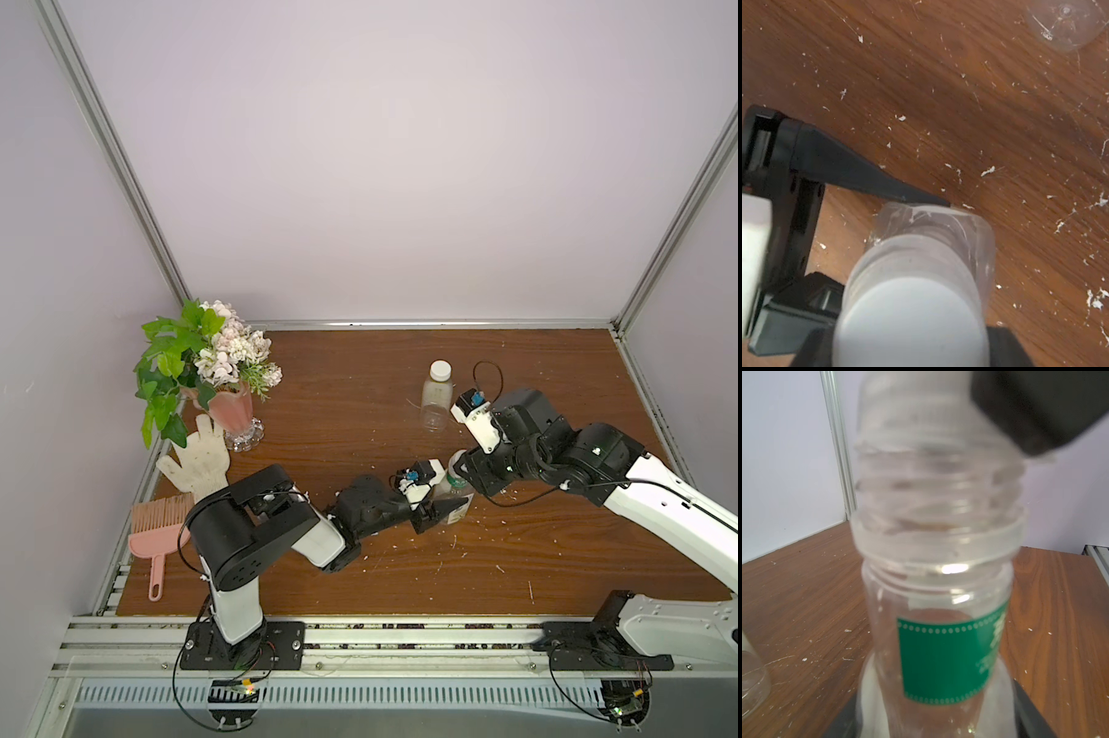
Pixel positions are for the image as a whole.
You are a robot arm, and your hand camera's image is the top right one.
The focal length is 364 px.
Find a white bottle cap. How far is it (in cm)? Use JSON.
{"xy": [911, 363], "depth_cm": 8.4}
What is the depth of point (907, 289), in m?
0.08
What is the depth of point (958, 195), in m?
0.30
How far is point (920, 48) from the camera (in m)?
0.33
